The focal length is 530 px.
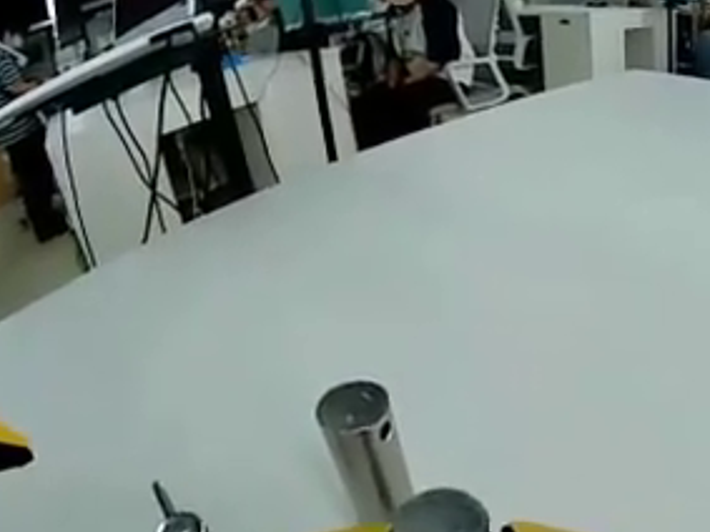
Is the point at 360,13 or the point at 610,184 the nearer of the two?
the point at 610,184

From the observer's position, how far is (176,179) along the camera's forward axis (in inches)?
79.89

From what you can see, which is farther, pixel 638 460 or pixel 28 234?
pixel 28 234

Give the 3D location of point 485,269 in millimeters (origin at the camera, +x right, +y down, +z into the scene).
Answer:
(76, 2, 304)

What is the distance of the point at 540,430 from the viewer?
18.9cm

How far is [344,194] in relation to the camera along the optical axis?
457 millimetres

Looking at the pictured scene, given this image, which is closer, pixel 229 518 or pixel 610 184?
pixel 229 518

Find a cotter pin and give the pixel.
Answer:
(166, 503)

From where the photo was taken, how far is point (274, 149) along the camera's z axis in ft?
6.54

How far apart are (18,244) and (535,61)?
3.74 metres

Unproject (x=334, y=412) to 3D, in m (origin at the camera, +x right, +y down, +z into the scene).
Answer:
(-0.006, 0.037, 0.132)

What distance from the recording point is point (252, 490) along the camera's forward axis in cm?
19.1

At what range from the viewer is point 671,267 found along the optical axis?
0.27m

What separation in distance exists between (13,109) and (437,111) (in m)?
2.12

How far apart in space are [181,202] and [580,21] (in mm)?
2504

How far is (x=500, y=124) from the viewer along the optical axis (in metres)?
0.58

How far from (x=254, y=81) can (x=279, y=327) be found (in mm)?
1789

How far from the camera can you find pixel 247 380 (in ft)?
0.83
